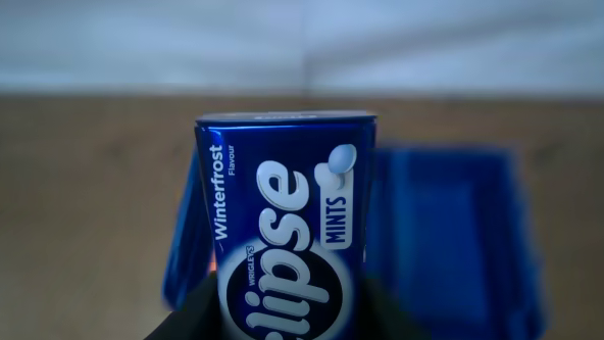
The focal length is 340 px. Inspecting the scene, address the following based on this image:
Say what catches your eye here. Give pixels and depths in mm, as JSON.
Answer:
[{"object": "tray", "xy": [454, 239], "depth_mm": 348}, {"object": "blue mint tin", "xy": [280, 230], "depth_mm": 70}]

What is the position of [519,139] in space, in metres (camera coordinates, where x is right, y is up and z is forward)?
(0.261, 0.037, 0.401)

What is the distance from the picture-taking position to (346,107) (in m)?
0.435

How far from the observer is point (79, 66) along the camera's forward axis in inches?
17.53

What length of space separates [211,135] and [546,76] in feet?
1.511

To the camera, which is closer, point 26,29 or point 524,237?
point 524,237

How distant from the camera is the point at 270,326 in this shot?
0.238 ft

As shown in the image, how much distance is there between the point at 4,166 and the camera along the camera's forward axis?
42.6 cm

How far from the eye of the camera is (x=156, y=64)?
0.425 m

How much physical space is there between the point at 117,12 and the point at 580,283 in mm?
547

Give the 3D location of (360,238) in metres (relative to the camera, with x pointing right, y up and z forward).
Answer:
(0.013, -0.015, 0.072)

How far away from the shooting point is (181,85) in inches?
18.14

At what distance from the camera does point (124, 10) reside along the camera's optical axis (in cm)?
35.3

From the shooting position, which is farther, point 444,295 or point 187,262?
point 444,295

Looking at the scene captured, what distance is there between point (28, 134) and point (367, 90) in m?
0.463

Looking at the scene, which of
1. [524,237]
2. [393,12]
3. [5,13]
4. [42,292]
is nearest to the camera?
[524,237]

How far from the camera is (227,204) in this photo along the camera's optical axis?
6.9cm

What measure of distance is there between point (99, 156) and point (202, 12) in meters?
0.228
